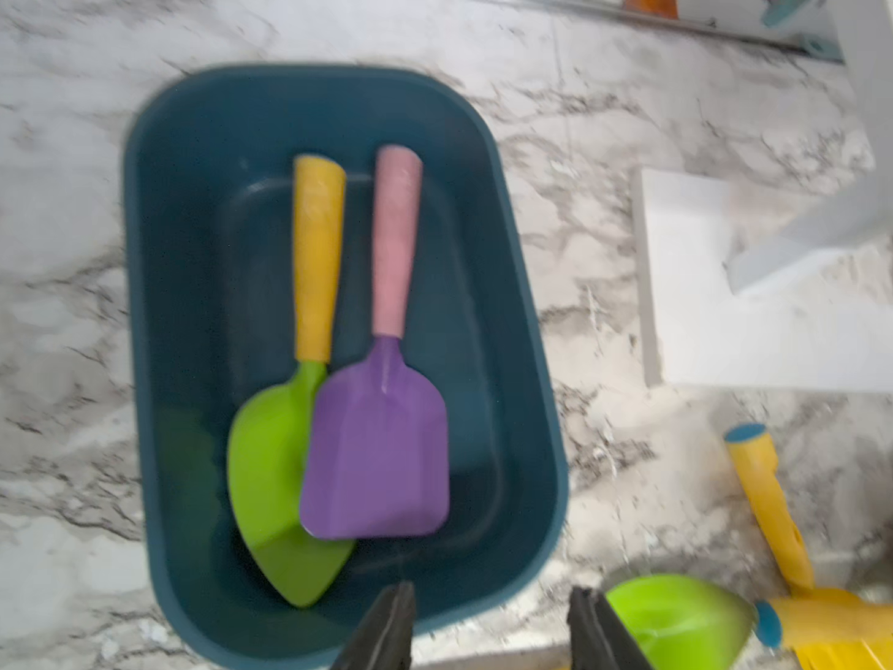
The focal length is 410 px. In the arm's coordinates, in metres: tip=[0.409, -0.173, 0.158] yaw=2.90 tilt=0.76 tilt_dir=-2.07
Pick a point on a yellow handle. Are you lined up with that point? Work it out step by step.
Yellow handle: pixel (319, 203)
Spot straight below the gripper: (430, 541)
Gap right in the picture ≈ -0.067 m
Gap up in the picture ≈ 0.161 m
Picture right, in the arm's axes = (cos(yaw), sin(yaw)) = (cos(2.90), sin(2.90)) = (-0.971, 0.239)
Picture up, in the arm's axes = (-sin(yaw), cos(yaw)) = (-0.239, -0.971)
Move = gap right · picture right + gap up · picture up = -0.067 · (-0.971, 0.239) + 0.161 · (-0.239, -0.971) = (0.027, -0.172) m
New position = tip + move = (0.409, -0.173) + (0.027, -0.172) = (0.436, -0.345) m
Distance to move = √(0.027² + (-0.172)²) = 0.174 m
Lined up (within 0.02 m)? 0.174 ≥ 0.02, so no
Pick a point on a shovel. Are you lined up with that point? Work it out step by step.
Shovel: pixel (376, 476)
Spot straight below the gripper: (430, 541)
Gap right in the picture ≈ -0.030 m
Gap up in the picture ≈ 0.032 m
Picture right, in the arm's axes = (cos(yaw), sin(yaw)) = (cos(2.90), sin(2.90)) = (-0.971, 0.239)
Picture up, in the arm's axes = (-sin(yaw), cos(yaw)) = (-0.239, -0.971)
Move = gap right · picture right + gap up · picture up = -0.030 · (-0.971, 0.239) + 0.032 · (-0.239, -0.971) = (0.021, -0.038) m
New position = tip + move = (0.409, -0.173) + (0.021, -0.038) = (0.430, -0.211) m
Distance to move = √(0.021² + (-0.038)²) = 0.043 m
Lined up (within 0.02 m)? 0.043 ≥ 0.02, so no
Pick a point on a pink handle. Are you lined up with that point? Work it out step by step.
Pink handle: pixel (400, 167)
Spot straight below the gripper: (430, 541)
Gap right in the picture ≈ -0.027 m
Gap up in the picture ≈ 0.189 m
Picture right, in the arm's axes = (cos(yaw), sin(yaw)) = (cos(2.90), sin(2.90)) = (-0.971, 0.239)
Picture up, in the arm's axes = (-sin(yaw), cos(yaw)) = (-0.239, -0.971)
Move = gap right · picture right + gap up · picture up = -0.027 · (-0.971, 0.239) + 0.189 · (-0.239, -0.971) = (-0.019, -0.190) m
New position = tip + move = (0.409, -0.173) + (-0.019, -0.190) = (0.390, -0.363) m
Distance to move = √((-0.019)² + (-0.190)²) = 0.191 m
Lined up (within 0.02 m)? 0.191 ≥ 0.02, so no
